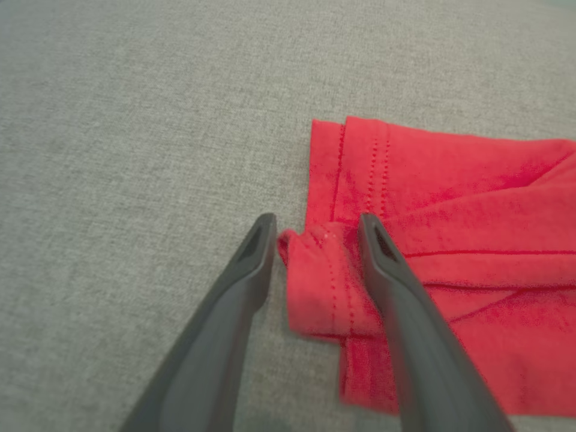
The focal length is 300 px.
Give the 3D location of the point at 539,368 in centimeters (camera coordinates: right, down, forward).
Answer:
(7.8, 4.8, 8.3)

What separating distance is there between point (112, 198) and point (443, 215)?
0.126 meters

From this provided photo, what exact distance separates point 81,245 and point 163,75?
99 mm

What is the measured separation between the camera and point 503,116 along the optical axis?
14.1 centimetres

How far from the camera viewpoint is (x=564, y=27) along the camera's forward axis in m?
0.203

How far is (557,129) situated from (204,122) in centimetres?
18.0

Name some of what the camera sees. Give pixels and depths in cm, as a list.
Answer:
- garment (495, 210): 9.7 cm

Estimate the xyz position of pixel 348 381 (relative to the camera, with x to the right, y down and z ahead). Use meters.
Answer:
(0.018, 0.050, 0.088)

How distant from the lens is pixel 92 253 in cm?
10.8

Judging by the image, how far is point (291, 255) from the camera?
0.099 metres

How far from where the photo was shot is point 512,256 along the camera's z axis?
3.66 inches

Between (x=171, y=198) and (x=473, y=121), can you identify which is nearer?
(x=171, y=198)

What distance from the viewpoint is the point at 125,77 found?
157 millimetres

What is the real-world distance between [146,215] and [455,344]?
0.109 m

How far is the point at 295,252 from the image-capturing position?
0.100m

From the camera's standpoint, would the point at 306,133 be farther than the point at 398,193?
Yes

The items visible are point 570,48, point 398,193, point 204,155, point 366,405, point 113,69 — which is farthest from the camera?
point 570,48

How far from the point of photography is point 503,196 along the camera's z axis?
3.74 inches
